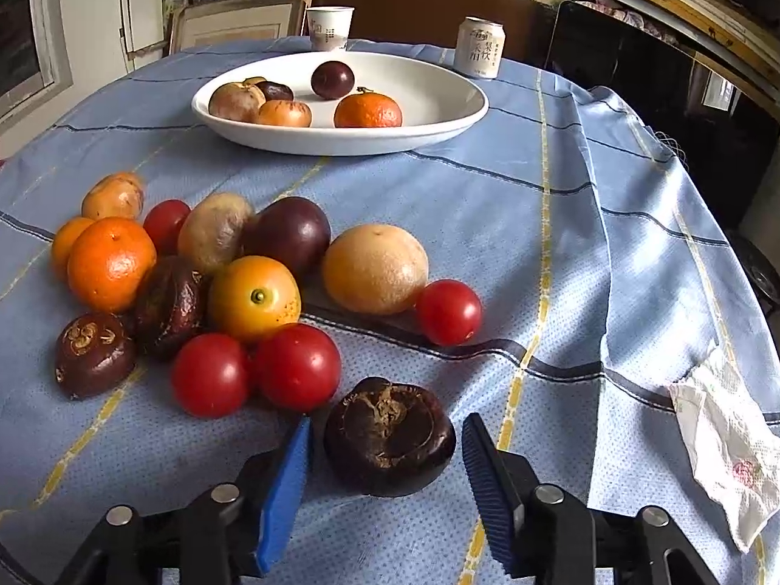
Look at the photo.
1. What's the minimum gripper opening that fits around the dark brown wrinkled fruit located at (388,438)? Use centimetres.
It measures about 4.1cm.
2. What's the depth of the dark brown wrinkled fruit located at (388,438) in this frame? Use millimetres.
I'd estimate 110mm.
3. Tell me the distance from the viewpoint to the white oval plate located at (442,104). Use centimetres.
The white oval plate located at (442,104) sits about 31.1cm away.
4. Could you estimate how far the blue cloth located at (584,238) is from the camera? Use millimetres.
Its depth is about 201mm.
